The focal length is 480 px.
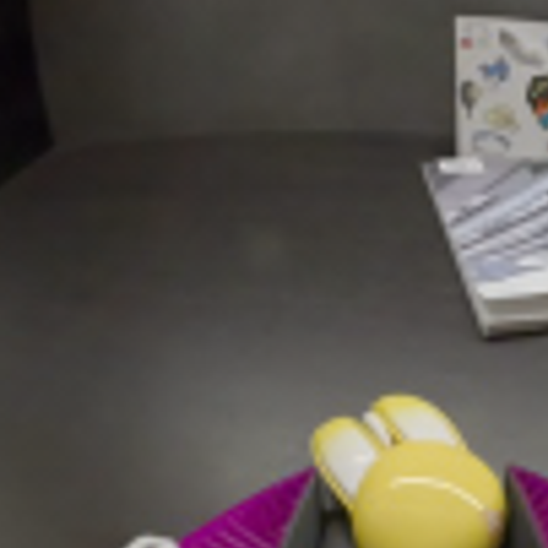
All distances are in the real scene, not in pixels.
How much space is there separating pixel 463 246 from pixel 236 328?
0.540 ft

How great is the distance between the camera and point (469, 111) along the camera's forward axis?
42.7 centimetres

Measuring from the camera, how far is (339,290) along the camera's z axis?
1.031ft

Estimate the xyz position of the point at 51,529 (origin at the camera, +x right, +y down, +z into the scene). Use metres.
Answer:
(-0.128, 0.127, 0.201)

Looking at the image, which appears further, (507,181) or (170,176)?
(170,176)

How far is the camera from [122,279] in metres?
0.375

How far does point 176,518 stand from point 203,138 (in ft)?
1.720

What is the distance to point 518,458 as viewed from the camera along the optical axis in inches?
7.37

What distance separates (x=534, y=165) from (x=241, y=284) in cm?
30.0

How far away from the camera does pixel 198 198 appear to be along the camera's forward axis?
475 mm

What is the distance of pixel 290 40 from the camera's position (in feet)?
1.729

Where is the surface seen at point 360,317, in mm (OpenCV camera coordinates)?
(53, 27, 289)

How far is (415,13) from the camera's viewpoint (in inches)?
17.69

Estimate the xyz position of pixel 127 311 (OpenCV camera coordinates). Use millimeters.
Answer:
(-110, 26, 338)

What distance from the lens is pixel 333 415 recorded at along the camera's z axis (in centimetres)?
23.3

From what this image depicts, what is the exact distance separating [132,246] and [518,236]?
12.69 inches

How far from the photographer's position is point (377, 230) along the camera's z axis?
36.8 cm

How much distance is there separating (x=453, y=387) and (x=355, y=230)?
17.3 centimetres

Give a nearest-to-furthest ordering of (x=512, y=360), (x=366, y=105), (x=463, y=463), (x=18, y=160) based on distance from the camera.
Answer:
1. (x=463, y=463)
2. (x=512, y=360)
3. (x=366, y=105)
4. (x=18, y=160)

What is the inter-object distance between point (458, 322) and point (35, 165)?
741mm

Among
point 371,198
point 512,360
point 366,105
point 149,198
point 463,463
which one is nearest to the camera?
point 463,463

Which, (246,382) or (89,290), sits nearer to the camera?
(246,382)

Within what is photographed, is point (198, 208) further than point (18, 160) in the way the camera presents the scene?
No
